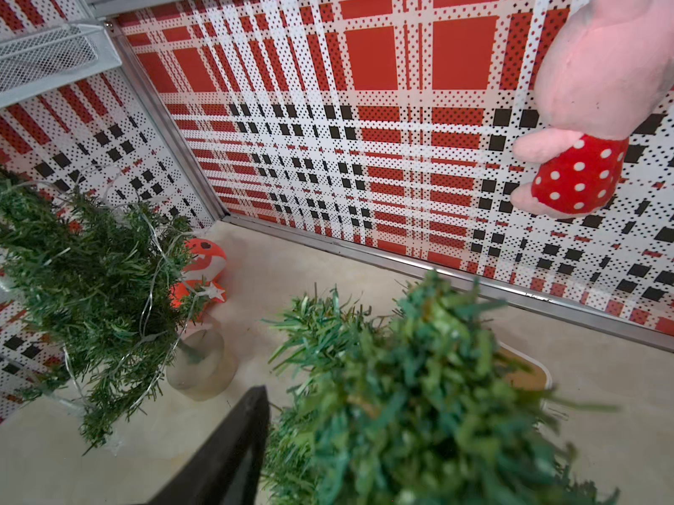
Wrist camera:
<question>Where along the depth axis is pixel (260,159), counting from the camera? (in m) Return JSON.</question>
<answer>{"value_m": 0.633}</answer>
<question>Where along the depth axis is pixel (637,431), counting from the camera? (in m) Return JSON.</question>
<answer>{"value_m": 0.330}</answer>
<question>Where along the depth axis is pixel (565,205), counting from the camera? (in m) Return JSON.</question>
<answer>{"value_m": 0.273}</answer>
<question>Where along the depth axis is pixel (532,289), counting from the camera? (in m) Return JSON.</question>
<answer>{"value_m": 0.498}</answer>
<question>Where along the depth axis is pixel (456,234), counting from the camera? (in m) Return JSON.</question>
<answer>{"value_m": 0.522}</answer>
